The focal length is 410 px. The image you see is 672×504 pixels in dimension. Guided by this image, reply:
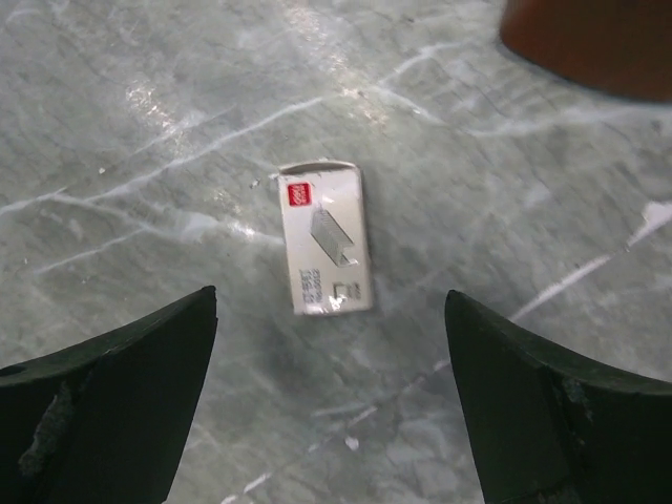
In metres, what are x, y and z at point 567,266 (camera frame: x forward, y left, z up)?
(0.169, -0.092, -0.007)

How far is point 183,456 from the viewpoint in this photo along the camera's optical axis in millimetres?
200

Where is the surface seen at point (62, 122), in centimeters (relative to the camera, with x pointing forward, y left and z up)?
(17.5, 12.0, 5.4)

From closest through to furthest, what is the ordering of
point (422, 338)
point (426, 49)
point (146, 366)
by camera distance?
point (146, 366) → point (426, 49) → point (422, 338)

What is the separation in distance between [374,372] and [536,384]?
11.2 centimetres

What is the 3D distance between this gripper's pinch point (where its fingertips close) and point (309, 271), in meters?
0.018

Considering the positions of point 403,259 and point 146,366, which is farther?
point 403,259

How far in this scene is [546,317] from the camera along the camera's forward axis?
0.174 m

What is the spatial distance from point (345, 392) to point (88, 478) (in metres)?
0.122

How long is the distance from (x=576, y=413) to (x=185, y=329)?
0.327ft

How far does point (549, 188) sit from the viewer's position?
0.538 ft

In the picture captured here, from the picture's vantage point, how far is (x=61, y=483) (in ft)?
0.237

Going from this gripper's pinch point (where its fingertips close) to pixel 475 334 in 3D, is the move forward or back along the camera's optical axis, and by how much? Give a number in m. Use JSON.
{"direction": "back", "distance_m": 0.034}

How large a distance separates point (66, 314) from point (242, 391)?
8.9 cm

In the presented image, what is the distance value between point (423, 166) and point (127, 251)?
13.4 cm

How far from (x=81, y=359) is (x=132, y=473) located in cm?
2.9

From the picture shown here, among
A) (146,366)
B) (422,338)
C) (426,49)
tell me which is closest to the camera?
(146,366)

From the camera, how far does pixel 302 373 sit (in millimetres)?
187

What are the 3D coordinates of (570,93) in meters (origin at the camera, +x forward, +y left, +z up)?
(0.157, -0.087, 0.060)

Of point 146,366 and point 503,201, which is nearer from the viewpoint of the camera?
point 146,366

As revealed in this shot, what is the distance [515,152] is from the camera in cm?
16.3

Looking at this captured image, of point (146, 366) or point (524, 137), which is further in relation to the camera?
point (524, 137)

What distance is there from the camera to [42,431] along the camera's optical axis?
0.065 m

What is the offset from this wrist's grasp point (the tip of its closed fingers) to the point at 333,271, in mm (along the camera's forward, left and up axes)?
(12, -1, 10)

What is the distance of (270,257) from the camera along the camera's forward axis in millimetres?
178

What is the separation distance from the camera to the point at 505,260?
0.560ft

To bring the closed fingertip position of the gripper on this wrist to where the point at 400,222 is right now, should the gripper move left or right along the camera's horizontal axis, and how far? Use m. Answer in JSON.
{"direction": "right", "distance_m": 0.029}
